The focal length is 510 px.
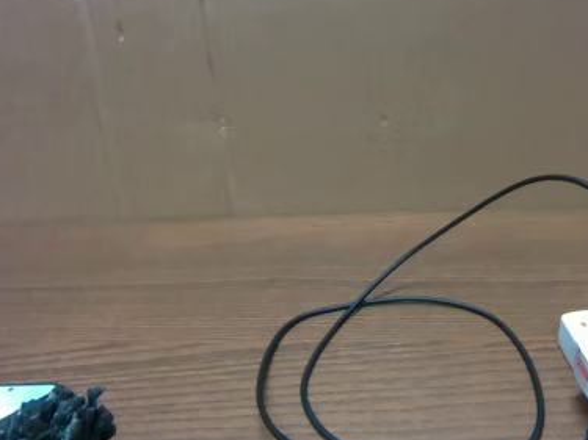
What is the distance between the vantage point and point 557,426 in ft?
0.983

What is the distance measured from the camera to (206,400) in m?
0.362

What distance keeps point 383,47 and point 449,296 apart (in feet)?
0.929

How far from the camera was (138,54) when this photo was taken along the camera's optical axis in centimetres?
60.1

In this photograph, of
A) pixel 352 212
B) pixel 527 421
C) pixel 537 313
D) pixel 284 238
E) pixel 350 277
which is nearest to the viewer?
pixel 527 421

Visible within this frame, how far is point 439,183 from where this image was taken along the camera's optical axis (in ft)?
1.974

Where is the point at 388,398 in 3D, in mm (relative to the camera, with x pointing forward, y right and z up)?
(341, 65, -122)

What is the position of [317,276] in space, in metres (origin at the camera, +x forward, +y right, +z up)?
(0.503, 0.025, -0.056)

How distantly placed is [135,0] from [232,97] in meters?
0.144

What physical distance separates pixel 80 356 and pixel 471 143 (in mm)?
453

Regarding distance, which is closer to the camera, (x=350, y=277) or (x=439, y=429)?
(x=439, y=429)

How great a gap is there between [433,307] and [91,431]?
1.218ft

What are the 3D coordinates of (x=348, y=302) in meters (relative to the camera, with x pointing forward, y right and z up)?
(0.449, 0.050, -0.074)

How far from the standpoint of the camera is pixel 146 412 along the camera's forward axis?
35.9 cm

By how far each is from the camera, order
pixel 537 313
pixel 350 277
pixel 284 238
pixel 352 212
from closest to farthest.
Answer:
pixel 537 313
pixel 350 277
pixel 284 238
pixel 352 212

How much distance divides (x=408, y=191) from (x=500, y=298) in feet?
0.697

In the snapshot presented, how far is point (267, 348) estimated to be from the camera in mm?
402

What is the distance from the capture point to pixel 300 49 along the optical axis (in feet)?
1.865

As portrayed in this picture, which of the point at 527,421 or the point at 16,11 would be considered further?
the point at 16,11

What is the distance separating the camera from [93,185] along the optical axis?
0.675 metres

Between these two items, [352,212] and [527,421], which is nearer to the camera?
[527,421]

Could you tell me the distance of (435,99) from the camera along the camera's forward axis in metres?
0.565

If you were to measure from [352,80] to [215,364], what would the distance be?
34.4 centimetres
